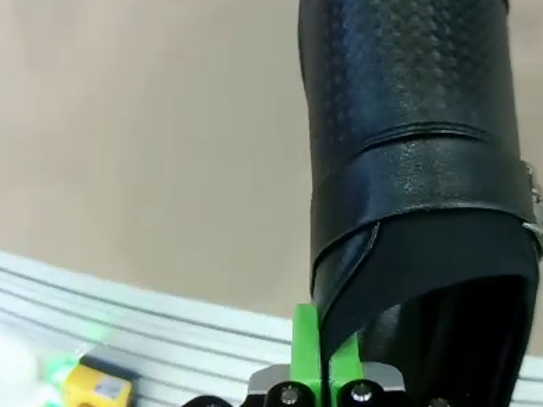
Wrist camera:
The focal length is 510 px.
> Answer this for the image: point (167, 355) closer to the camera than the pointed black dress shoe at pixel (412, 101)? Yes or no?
no
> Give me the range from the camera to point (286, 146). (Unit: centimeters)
30.0 centimeters
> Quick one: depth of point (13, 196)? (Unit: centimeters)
36.2 centimeters
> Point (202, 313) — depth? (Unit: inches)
20.2 inches
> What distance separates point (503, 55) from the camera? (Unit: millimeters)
151 millimeters
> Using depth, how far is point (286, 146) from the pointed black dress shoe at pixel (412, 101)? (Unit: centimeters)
16.6 centimeters
